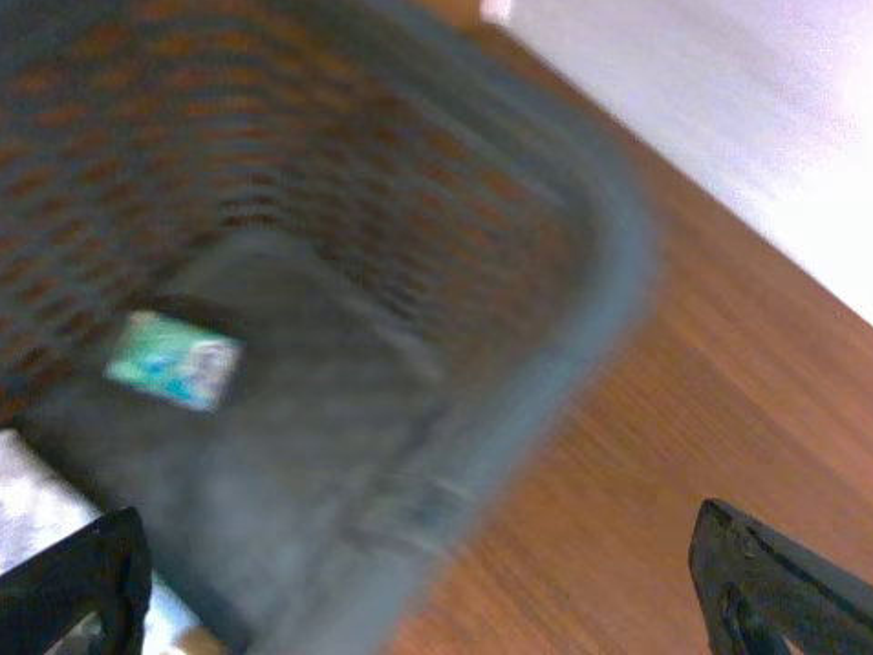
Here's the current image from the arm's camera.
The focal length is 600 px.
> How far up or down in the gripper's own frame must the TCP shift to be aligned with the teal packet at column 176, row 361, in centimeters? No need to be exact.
down 14 centimeters
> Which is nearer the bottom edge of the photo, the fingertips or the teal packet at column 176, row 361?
the fingertips
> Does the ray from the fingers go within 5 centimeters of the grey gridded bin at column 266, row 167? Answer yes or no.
no
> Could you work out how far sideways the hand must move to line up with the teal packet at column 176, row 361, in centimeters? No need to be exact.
left 18 centimeters
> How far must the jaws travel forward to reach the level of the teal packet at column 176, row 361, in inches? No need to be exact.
12 inches
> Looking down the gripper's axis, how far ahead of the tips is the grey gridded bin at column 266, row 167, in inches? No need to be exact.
14 inches
